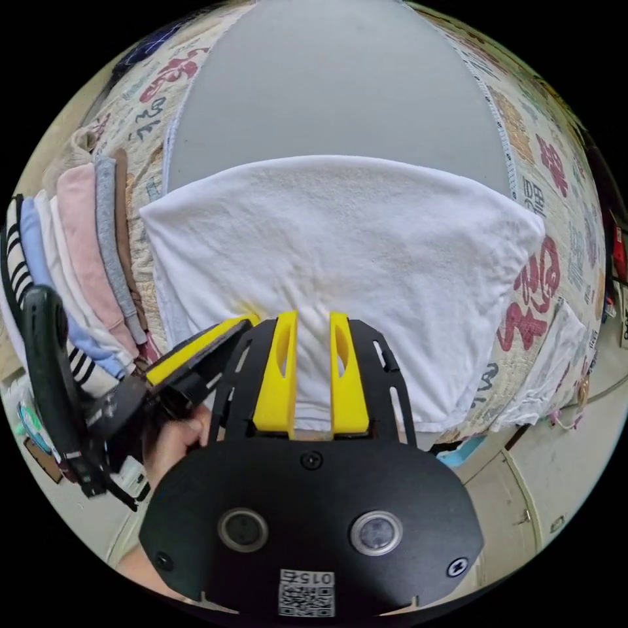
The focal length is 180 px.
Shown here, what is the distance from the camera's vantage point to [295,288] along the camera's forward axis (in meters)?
0.20

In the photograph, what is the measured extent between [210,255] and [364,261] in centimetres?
17.5

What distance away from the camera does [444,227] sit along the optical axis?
15.2cm

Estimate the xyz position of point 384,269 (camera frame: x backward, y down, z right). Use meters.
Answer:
(-0.182, -0.052, 0.073)

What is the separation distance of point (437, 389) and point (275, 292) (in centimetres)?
25.8

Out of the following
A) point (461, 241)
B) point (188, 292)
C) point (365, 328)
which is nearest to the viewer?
point (365, 328)

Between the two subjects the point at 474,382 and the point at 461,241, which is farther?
the point at 474,382

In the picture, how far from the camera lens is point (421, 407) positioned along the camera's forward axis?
0.23m

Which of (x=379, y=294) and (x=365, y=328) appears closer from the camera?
(x=365, y=328)

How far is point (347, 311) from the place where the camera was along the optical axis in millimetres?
205

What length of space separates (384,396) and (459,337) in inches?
8.14

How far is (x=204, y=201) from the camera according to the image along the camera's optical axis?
0.16 m

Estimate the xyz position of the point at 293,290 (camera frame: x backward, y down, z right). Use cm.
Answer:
(-20.1, -3.2, -2.4)

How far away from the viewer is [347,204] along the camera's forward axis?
0.525 feet

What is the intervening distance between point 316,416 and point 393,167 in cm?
34.1

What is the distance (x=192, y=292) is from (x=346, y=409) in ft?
0.77

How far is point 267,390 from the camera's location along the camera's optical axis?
0.233 feet

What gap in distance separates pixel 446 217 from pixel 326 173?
0.433ft

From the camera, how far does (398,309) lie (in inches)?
7.74

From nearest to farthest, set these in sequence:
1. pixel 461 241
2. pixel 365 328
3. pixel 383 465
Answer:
pixel 383 465 < pixel 365 328 < pixel 461 241

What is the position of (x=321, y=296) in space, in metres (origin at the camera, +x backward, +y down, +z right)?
(-0.201, -0.026, 0.007)

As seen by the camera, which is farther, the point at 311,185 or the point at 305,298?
the point at 305,298

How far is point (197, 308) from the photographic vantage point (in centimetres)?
21.5
